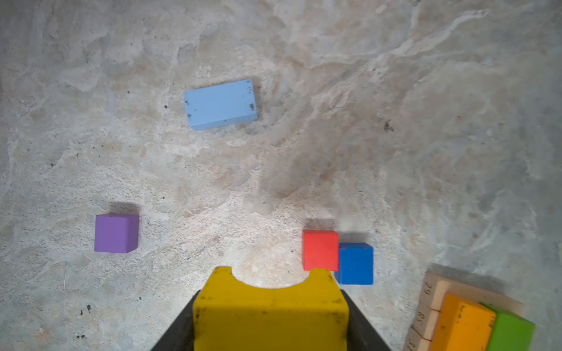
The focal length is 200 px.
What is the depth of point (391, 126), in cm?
18.2
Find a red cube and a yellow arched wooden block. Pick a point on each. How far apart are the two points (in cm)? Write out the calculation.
Red cube: at (320, 245), depth ≈ 17.0 cm
Yellow arched wooden block: at (244, 317), depth ≈ 7.1 cm
Gap in the image plane ≈ 5.2 cm
Depth gap = 17.0 − 7.1 = 9.9 cm
Total distance = √(gap in the image plane² + depth gap²) = √(5.2² + 9.9²) = 11.2 cm
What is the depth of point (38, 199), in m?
0.187
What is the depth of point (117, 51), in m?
0.186
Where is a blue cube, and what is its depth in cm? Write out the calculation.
Position in the image: (356, 254)
Opposite edges: (338, 263), (373, 264)
Size in the image = √((373 − 338)² + (264 − 263)²) = 35 px
True size ≈ 2.9 cm
Depth = focal length × true size ÷ size in the image = 200 × 2.9 ÷ 35 = 16.6 cm
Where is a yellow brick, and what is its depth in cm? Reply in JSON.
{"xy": [465, 322], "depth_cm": 15.2}
